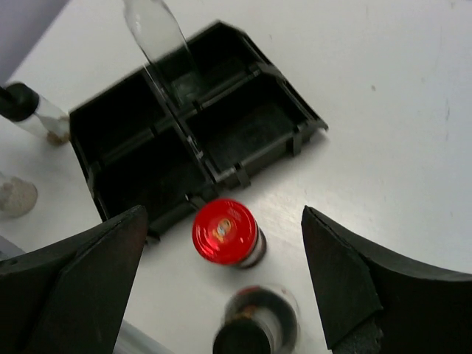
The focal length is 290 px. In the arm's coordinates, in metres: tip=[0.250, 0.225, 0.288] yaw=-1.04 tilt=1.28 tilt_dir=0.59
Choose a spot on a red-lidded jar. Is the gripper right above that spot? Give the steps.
Red-lidded jar: at (228, 237)
Going straight down, the gripper lands at: (271, 267)
Offset right in the image ≈ -0.029 m
Offset up in the image ≈ 0.016 m
Image right, in the arm's axes = (cos(yaw), sin(yaw)) = (cos(-1.04), sin(-1.04)) = (0.506, -0.862)
Image up, in the arm's axes = (-sin(yaw), cos(yaw)) = (0.862, 0.506)
Move = offset right × image right + offset up × image up = -0.029 × (0.506, -0.862) + 0.016 × (0.862, 0.506) = (-0.001, 0.033) m
Goal = tip + move = (0.250, 0.225) + (-0.001, 0.033) = (0.249, 0.258) m
Distance to move = √((-0.001)² + 0.033²) = 0.033 m
Lined up (within 0.02 m)? 0.033 ≥ 0.02, so no
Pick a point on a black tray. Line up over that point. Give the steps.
Black tray: at (156, 147)
Going straight down, the gripper lands at: (271, 267)
Offset right in the image ≈ -0.159 m
Offset up in the image ≈ 0.169 m
Image right, in the arm's axes = (cos(yaw), sin(yaw)) = (cos(-1.04), sin(-1.04)) = (0.506, -0.862)
Image up, in the arm's axes = (-sin(yaw), cos(yaw)) = (0.862, 0.506)
Move = offset right × image right + offset up × image up = -0.159 × (0.506, -0.862) + 0.169 × (0.862, 0.506) = (0.065, 0.223) m
Goal = tip + move = (0.250, 0.225) + (0.065, 0.223) = (0.315, 0.448) m
Distance to move = √(0.065² + 0.223²) = 0.232 m
Lined up already (within 0.02 m)? 0.232 ≥ 0.02, so no
